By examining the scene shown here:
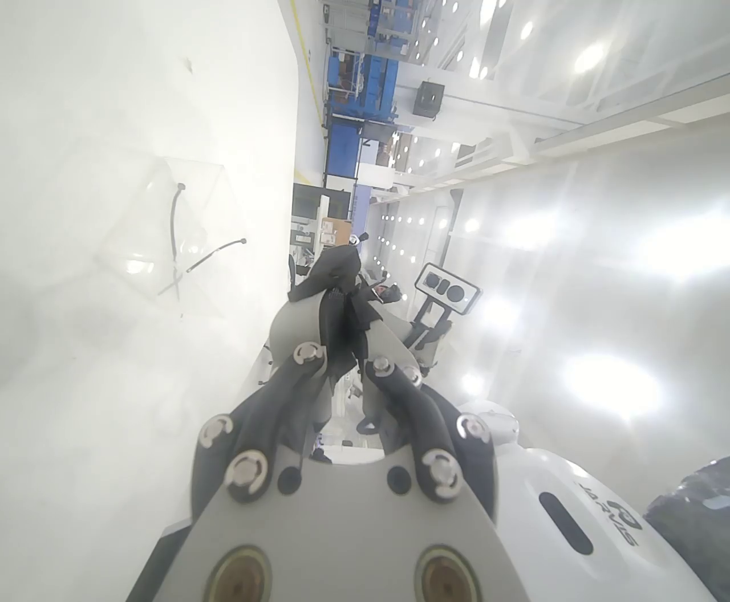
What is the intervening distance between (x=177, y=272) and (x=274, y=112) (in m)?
0.369

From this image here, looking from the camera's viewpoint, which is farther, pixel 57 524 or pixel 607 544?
pixel 607 544

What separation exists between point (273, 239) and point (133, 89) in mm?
386

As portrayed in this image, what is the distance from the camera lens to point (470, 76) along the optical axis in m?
4.382

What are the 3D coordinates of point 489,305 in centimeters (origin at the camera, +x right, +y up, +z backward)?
(266.2, -12.2, -490.4)

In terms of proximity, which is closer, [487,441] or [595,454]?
[487,441]

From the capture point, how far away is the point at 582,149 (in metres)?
3.907

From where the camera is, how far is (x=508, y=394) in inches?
168.65

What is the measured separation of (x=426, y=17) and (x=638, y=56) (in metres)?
2.913

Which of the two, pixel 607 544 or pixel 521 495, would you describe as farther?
pixel 521 495

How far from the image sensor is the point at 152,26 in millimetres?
169

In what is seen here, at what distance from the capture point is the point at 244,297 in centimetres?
41.4

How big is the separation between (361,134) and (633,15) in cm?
393.8

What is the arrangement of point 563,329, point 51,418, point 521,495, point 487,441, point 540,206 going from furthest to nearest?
point 540,206 → point 563,329 → point 521,495 → point 51,418 → point 487,441

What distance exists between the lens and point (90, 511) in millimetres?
166

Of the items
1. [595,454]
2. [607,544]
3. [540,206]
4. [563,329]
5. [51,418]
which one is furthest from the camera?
[540,206]

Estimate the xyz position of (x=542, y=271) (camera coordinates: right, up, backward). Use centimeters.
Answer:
(309.4, 45.1, -412.2)

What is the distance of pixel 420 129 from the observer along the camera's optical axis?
4.839m

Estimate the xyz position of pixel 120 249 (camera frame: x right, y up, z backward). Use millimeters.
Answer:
(-150, 32, -166)

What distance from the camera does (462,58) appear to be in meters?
4.332

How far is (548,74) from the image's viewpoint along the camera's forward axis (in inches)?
156.32

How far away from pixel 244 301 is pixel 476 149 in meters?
6.338

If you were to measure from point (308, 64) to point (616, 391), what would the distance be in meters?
5.718
